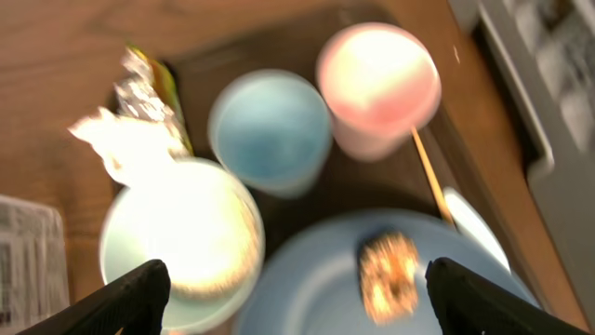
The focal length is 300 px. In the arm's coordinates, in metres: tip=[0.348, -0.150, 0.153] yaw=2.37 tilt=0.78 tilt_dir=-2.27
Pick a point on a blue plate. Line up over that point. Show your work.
Blue plate: pixel (304, 301)
Going straight down, the gripper lands at: (310, 270)
Offset right in the picture ≈ -0.005 m
Offset up in the picture ≈ -0.023 m
Picture right, in the arm's axes = (cos(yaw), sin(yaw)) = (cos(2.37), sin(2.37)) = (-0.717, 0.697)
Picture up, in the arm's axes = (-sin(yaw), cos(yaw)) = (-0.697, -0.717)
Move = offset right × picture right + offset up × picture up = -0.005 × (-0.717, 0.697) + (-0.023) × (-0.697, -0.717) = (0.020, 0.013) m
Goal = tip + move = (0.348, -0.150) + (0.020, 0.013) = (0.368, -0.137) m
Distance to move = √(0.020² + 0.013²) = 0.024 m
Lined up before moving (within 0.02 m)? 0.024 ≥ 0.02, so no
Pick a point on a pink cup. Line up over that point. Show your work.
Pink cup: pixel (378, 79)
Going straight down, the gripper lands at: (310, 270)
Offset right in the picture ≈ 0.054 m
Offset up in the picture ≈ 0.139 m
Picture right, in the arm's axes = (cos(yaw), sin(yaw)) = (cos(2.37), sin(2.37)) = (-0.717, 0.697)
Picture up, in the arm's axes = (-sin(yaw), cos(yaw)) = (-0.697, -0.717)
Move = offset right × picture right + offset up × picture up = 0.054 × (-0.717, 0.697) + 0.139 × (-0.697, -0.717) = (-0.136, -0.062) m
Goal = tip + move = (0.348, -0.150) + (-0.136, -0.062) = (0.212, -0.212) m
Distance to move = √((-0.136)² + (-0.062)²) = 0.149 m
Lined up before moving (within 0.02 m)? 0.149 ≥ 0.02, so no
